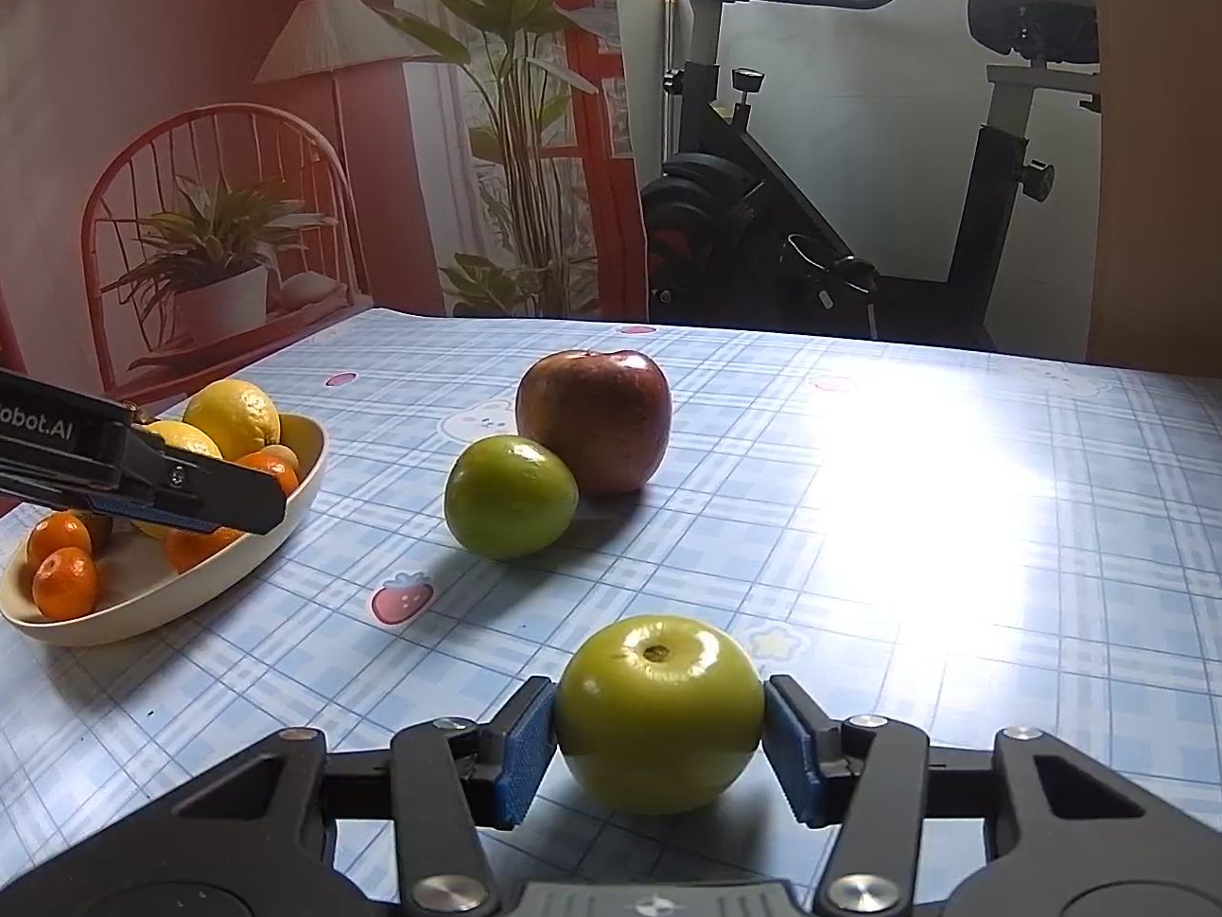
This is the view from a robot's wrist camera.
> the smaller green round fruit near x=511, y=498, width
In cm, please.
4.8cm
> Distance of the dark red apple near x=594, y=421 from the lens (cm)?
26.7cm
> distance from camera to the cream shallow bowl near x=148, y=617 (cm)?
22.6cm
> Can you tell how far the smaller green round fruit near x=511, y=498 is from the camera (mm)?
247mm
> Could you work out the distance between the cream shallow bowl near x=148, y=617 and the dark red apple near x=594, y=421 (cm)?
19.5cm
